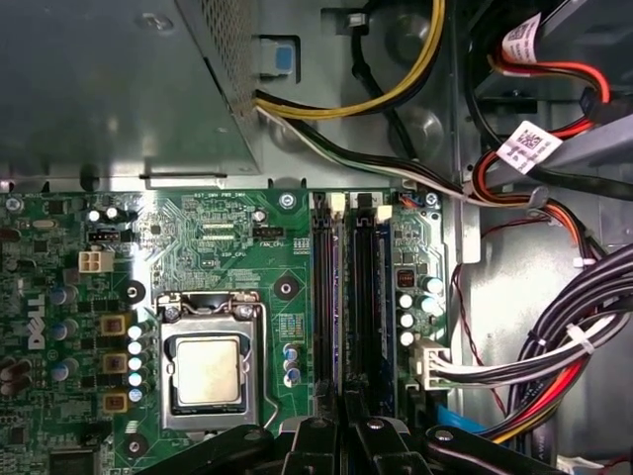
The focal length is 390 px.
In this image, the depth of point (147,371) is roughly one hundred eighty-nine millimetres.
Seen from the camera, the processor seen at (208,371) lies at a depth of one hundred eighty-six millimetres.
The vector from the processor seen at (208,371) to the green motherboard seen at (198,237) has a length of sixty-five millimetres.
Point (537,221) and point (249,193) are one hundred fifty-seven millimetres apart.
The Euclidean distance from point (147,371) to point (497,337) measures one hundred eighty-four millimetres.
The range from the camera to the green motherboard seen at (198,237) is one hundred ninety-four millimetres.
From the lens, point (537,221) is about two hundred fourteen millimetres away.
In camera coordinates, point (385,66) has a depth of two hundred twelve millimetres.
